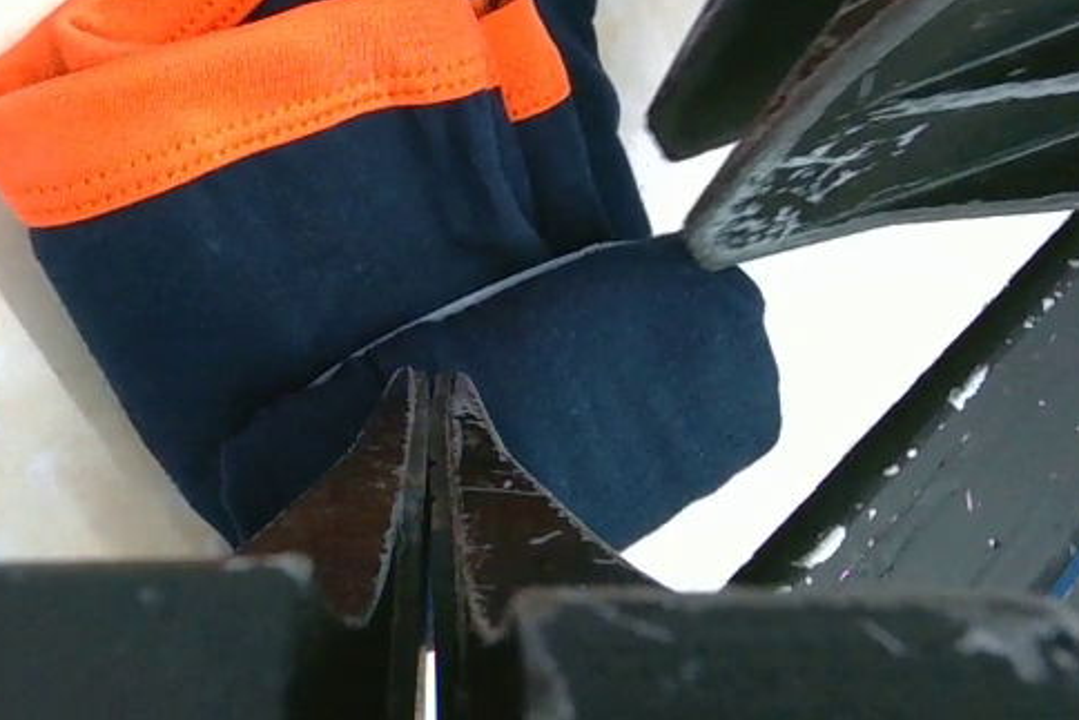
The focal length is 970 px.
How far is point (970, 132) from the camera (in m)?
0.133
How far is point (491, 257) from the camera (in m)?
0.159
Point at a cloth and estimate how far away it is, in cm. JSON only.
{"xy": [293, 130], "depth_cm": 13.9}
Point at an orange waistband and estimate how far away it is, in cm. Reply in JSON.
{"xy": [134, 94], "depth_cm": 12.9}
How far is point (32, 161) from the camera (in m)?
0.129
